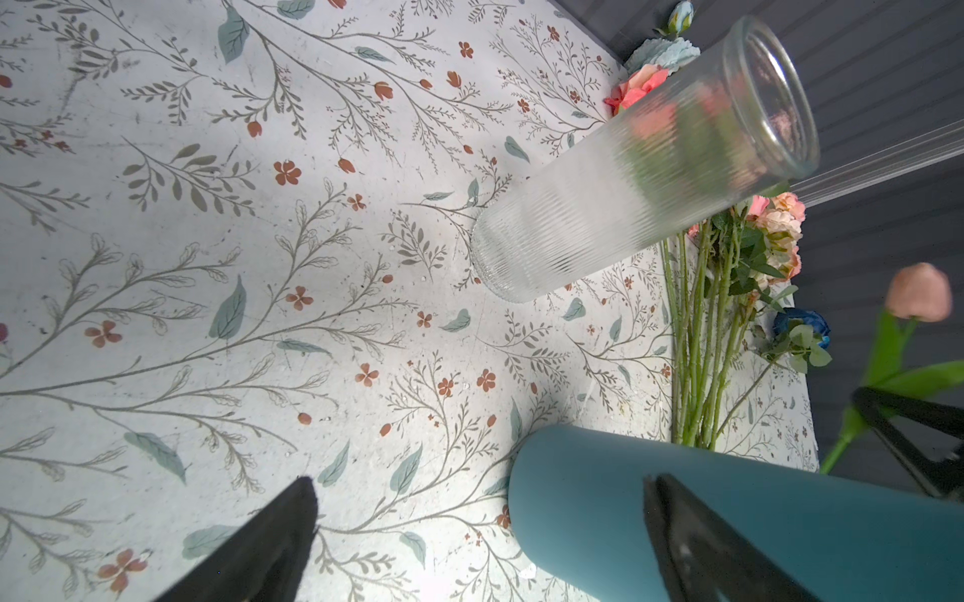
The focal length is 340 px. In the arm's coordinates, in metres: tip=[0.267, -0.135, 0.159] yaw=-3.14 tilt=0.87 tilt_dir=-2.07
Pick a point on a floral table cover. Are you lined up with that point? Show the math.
Floral table cover: pixel (256, 164)
Spot straight below the gripper: (363, 444)
Offset right in the picture ≈ -0.082 m
Offset up in the picture ≈ 0.160 m
Picture right, in the arm's axes = (cos(yaw), sin(yaw)) = (cos(-3.14), sin(-3.14)) = (-1.000, -0.002)
Picture up, in the arm's axes = (-sin(yaw), cos(yaw)) = (0.002, -1.000)
Move = offset right · picture right + offset up · picture up = -0.082 · (-1.000, -0.002) + 0.160 · (0.002, -1.000) = (0.082, -0.160) m
Target = tip + move = (0.267, -0.135) + (0.082, -0.160) = (0.349, -0.295) m
Length of the move = √(0.082² + (-0.160)²) = 0.180 m
Lined up (within 0.02 m)? 0.180 ≥ 0.02, so no
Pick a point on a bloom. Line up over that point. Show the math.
Bloom: pixel (299, 299)
Spot straight below the gripper: (363, 444)
Offset right in the picture ≈ -0.047 m
Offset up in the picture ≈ 0.082 m
Picture right, in the arm's axes = (cos(yaw), sin(yaw)) = (cos(-3.14), sin(-3.14)) = (-1.000, -0.002)
Picture up, in the arm's axes = (-sin(yaw), cos(yaw)) = (0.002, -1.000)
Move = offset right · picture right + offset up · picture up = -0.047 · (-1.000, -0.002) + 0.082 · (0.002, -1.000) = (0.047, -0.082) m
Target = tip + move = (0.267, -0.135) + (0.047, -0.082) = (0.314, -0.217) m
Length of the move = √(0.047² + (-0.082)²) = 0.095 m
Lined up before moving (within 0.02 m)? 0.095 ≥ 0.02, so no
